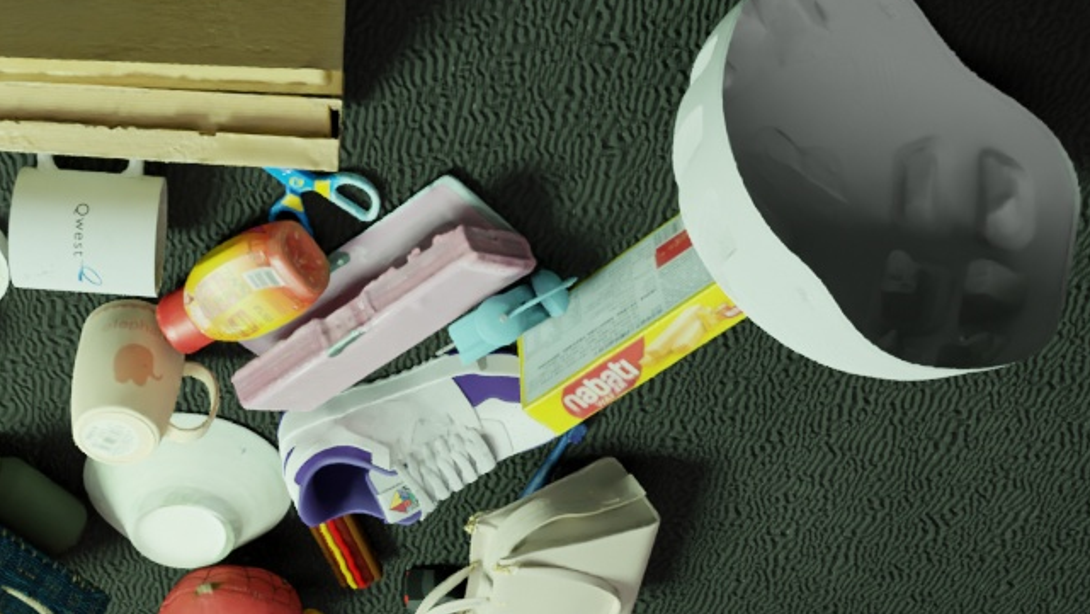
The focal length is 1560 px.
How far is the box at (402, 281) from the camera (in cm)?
114.8
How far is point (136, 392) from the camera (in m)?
1.125
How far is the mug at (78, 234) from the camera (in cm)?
107.2
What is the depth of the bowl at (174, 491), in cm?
129.5
